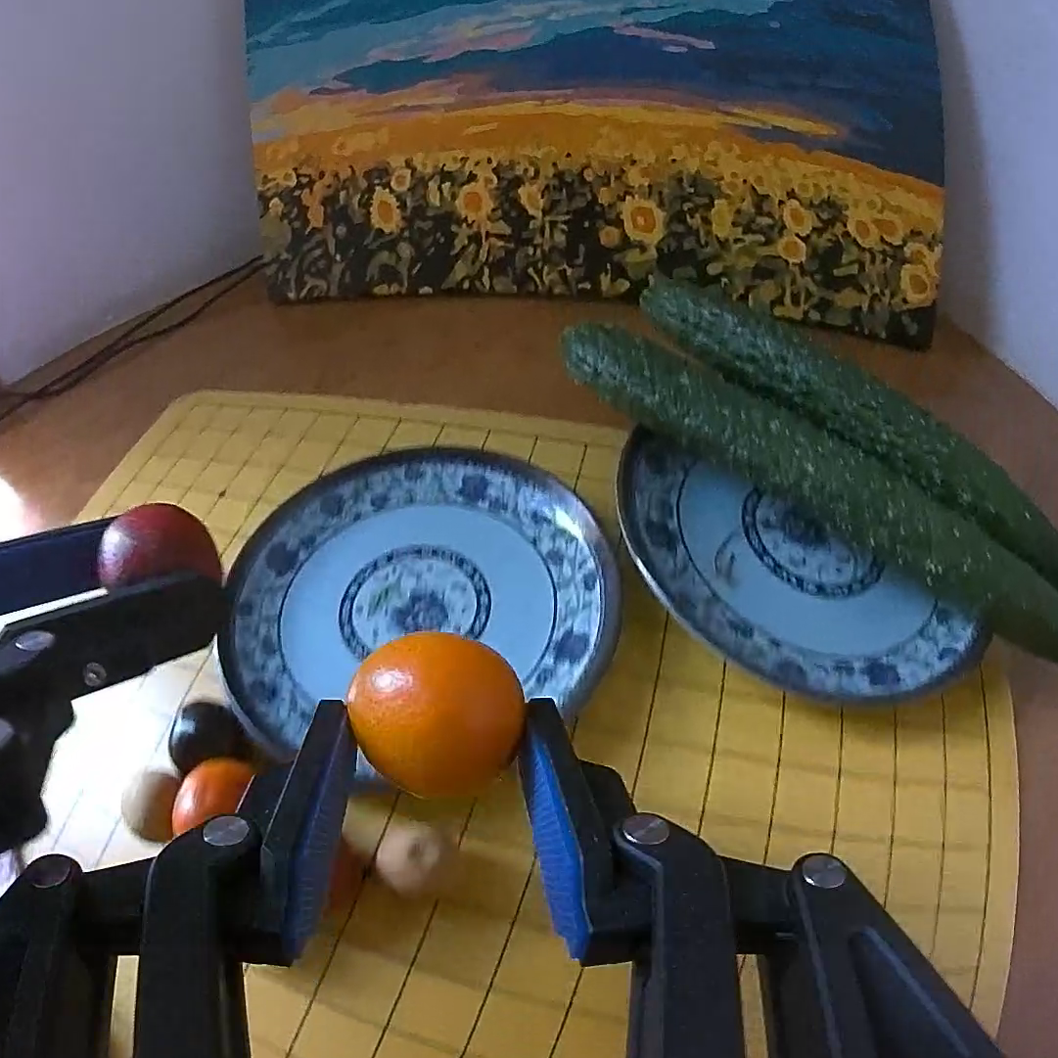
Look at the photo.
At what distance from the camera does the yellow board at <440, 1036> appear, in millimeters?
Approximately 134 mm.
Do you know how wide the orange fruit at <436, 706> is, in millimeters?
Just about 34 mm.
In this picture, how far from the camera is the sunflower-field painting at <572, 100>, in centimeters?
About 29.4 cm.
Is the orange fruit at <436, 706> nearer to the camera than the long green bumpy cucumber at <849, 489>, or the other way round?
The orange fruit is closer.
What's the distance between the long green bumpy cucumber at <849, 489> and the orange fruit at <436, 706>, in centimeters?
About 17.1 cm apart.
